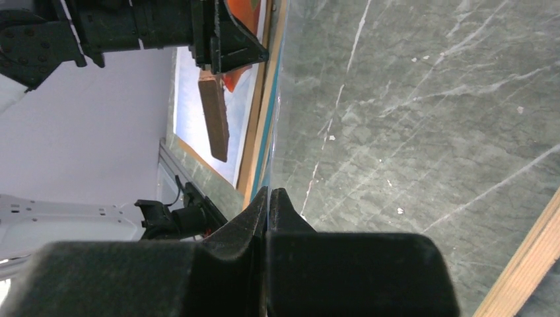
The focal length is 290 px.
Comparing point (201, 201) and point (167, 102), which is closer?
point (201, 201)

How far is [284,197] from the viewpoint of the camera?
0.125m

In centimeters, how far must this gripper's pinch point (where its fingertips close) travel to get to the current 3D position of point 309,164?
23.0

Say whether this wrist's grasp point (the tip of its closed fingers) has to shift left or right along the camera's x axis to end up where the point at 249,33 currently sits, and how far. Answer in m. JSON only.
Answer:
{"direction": "left", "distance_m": 0.039}

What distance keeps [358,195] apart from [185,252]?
1.007ft

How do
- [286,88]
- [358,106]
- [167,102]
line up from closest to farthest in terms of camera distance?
1. [358,106]
2. [286,88]
3. [167,102]

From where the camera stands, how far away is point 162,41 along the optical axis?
12.51 inches

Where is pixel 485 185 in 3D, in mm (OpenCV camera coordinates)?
(162, 23, 229)

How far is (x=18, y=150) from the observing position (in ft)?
1.934

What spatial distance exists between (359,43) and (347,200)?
0.174 meters

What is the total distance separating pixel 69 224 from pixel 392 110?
46.7 centimetres

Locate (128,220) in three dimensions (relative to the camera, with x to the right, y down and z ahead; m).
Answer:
(-0.265, 0.108, 0.482)

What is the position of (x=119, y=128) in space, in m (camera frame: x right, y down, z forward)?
(-0.407, -0.071, 0.697)

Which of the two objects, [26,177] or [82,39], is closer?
[82,39]

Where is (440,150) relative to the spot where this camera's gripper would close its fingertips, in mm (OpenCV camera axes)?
(143, -25, 104)

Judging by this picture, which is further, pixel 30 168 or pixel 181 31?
pixel 30 168

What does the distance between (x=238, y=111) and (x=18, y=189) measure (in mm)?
550

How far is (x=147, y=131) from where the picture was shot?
0.748m

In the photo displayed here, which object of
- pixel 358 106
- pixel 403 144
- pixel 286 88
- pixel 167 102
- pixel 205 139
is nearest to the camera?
pixel 403 144

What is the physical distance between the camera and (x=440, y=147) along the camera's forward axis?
25.2cm

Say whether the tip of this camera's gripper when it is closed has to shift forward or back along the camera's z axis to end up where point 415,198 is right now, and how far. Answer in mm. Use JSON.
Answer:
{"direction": "forward", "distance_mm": 126}

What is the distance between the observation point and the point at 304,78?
36.5 cm

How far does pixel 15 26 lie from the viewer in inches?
9.62

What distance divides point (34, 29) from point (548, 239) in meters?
0.448

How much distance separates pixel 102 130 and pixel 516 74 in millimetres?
764

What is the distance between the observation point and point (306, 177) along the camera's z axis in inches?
15.04

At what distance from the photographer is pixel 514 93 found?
21.0cm
